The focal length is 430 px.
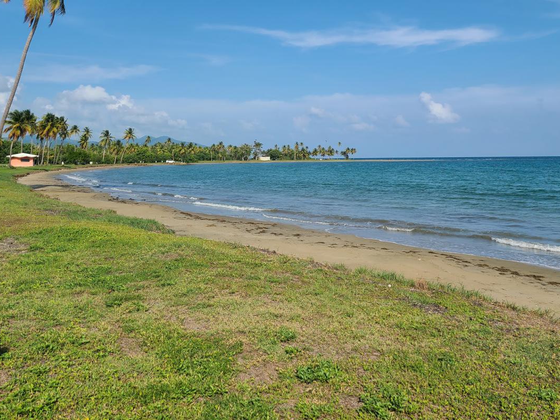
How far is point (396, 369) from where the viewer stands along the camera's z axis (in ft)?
18.6

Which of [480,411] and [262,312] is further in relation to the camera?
[262,312]

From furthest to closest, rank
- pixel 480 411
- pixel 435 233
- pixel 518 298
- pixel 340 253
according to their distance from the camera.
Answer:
pixel 435 233 > pixel 340 253 > pixel 518 298 > pixel 480 411

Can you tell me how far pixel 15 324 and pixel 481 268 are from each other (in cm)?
1275

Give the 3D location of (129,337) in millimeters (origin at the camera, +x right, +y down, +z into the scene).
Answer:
(-2238, 1905, 6441)

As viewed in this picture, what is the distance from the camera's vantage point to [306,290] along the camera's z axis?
904cm

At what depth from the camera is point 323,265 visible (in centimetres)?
1179

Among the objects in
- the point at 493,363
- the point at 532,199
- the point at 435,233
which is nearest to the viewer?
the point at 493,363

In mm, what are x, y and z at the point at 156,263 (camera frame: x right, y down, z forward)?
(-3048, 1330, 10683)

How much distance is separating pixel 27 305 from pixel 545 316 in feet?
31.2

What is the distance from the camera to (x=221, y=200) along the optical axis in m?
39.2

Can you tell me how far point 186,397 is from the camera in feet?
16.2

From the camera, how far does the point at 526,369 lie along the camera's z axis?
5.78 metres

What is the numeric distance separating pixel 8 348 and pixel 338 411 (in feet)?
14.9

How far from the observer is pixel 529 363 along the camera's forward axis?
235 inches

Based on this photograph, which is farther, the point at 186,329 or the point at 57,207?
the point at 57,207

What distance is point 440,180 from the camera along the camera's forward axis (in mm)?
66415

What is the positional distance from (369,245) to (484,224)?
970 centimetres

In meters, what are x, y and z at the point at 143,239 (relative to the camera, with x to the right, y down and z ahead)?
(-4.25, 0.92, 13.47)

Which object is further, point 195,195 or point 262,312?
point 195,195

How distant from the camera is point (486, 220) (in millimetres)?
25142

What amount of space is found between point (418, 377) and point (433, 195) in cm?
3871

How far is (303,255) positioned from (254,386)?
9591 millimetres
